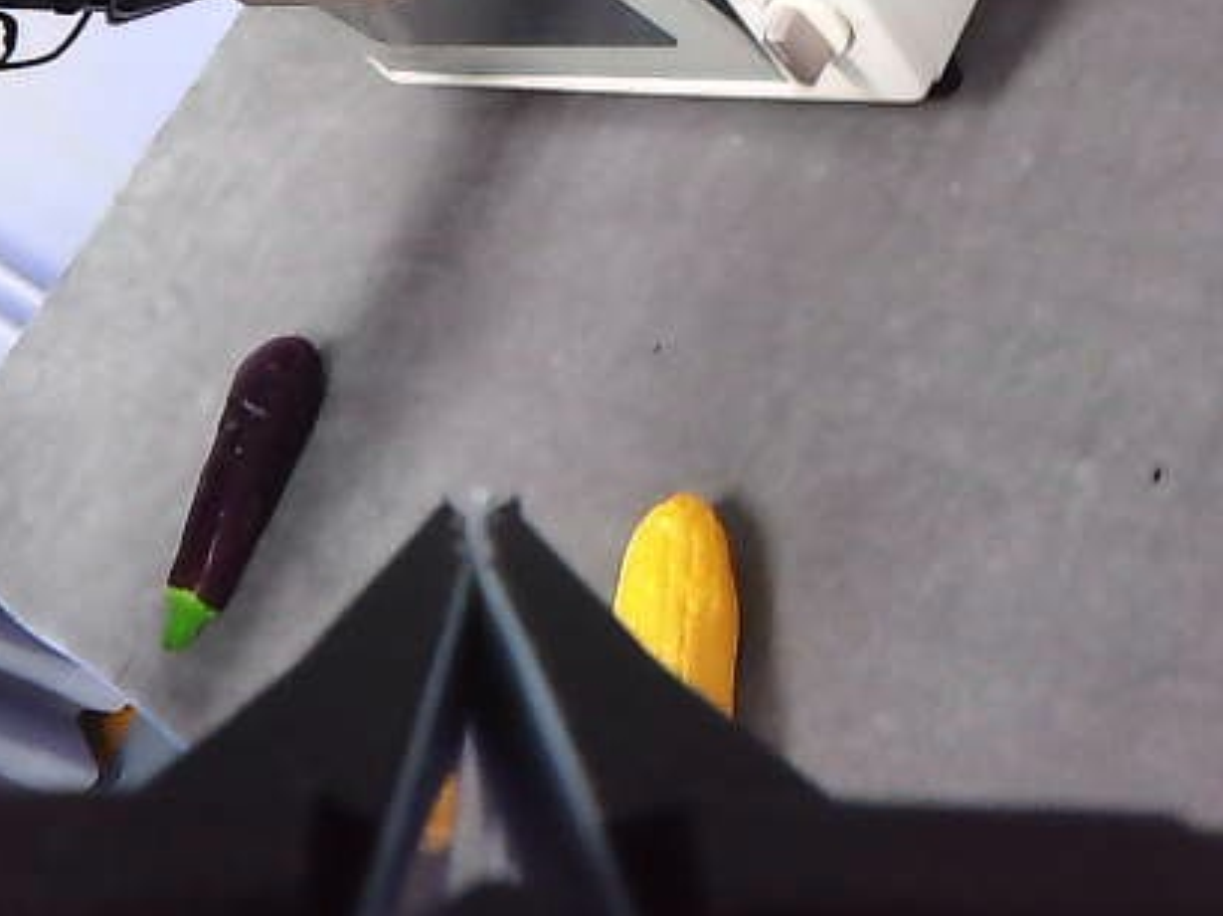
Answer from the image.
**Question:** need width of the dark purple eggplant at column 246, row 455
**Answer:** 4 centimetres.

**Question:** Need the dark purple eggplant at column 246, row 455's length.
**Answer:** 16 centimetres.

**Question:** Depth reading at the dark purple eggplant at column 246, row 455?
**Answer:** 68 centimetres.

